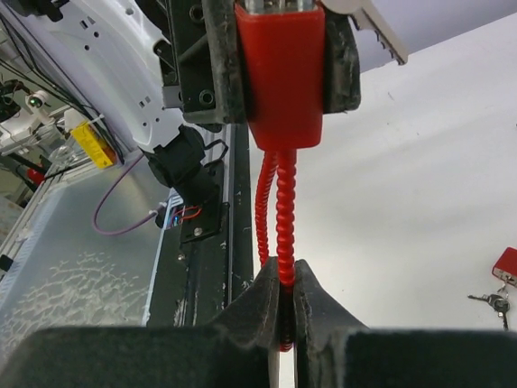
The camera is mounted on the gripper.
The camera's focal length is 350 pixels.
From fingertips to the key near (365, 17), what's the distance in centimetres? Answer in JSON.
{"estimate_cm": 9.8}
